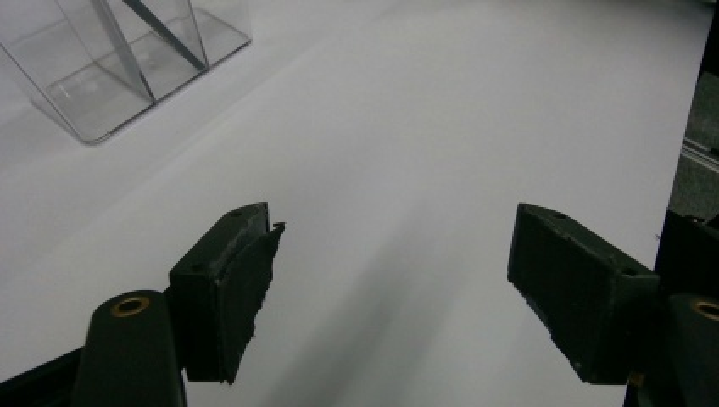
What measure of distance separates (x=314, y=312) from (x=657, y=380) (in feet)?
0.421

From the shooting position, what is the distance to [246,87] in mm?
234

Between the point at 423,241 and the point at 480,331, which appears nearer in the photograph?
the point at 480,331

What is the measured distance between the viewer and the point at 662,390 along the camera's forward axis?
6.1 centimetres

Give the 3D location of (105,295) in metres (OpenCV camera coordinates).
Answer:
(-0.112, 0.041, 0.161)

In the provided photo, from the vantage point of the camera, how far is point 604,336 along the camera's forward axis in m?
0.070

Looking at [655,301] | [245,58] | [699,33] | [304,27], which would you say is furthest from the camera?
[699,33]

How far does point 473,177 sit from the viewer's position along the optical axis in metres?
0.218

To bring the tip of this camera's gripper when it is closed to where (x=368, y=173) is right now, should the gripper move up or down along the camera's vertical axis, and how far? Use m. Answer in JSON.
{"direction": "up", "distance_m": 0.024}

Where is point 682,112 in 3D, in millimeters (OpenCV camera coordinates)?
(239, -67, 271)

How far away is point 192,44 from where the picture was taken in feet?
0.705

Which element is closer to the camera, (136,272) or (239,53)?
(136,272)

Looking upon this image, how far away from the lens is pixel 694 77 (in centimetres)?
29.4

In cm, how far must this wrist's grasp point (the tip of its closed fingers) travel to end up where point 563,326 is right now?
5.2

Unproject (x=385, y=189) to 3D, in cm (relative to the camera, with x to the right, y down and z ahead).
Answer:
(1.5, -0.8, 20.6)

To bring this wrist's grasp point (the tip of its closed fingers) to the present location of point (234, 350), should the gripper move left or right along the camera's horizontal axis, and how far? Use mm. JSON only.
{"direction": "left", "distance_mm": 35}

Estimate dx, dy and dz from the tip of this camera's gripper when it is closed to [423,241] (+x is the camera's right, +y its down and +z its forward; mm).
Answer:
(23, 12, 78)

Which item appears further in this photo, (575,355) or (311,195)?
(311,195)

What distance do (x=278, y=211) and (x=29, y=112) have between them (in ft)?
0.509

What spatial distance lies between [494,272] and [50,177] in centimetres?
23.3

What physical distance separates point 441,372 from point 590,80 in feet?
0.812

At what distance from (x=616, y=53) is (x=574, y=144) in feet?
0.408

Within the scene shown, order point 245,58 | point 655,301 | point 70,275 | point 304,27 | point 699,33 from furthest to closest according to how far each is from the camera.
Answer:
point 699,33
point 304,27
point 245,58
point 70,275
point 655,301

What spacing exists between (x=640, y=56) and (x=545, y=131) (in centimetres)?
14.1

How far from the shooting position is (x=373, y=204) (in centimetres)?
20.0

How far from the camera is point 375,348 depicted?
0.162m

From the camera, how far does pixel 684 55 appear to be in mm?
308
